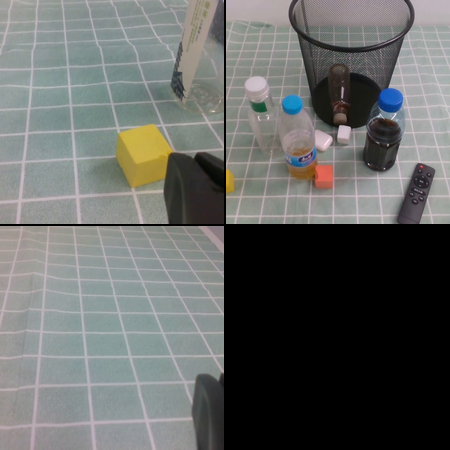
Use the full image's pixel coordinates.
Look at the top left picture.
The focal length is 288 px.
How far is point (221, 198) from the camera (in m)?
0.077
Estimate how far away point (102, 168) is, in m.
0.263
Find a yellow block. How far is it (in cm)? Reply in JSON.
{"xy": [142, 154], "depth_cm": 22.7}
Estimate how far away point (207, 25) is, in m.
0.255
